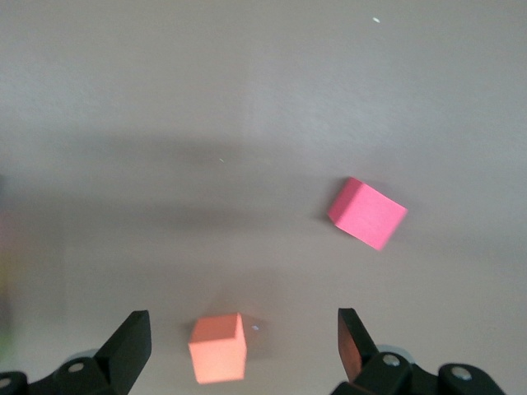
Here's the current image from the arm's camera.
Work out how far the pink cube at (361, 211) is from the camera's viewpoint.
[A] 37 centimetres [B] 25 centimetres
[A] 37 centimetres
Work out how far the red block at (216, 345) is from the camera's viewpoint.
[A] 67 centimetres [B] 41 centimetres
[B] 41 centimetres
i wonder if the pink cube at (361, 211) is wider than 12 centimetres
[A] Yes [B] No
[B] No
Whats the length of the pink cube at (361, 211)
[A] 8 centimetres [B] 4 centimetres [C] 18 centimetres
[A] 8 centimetres
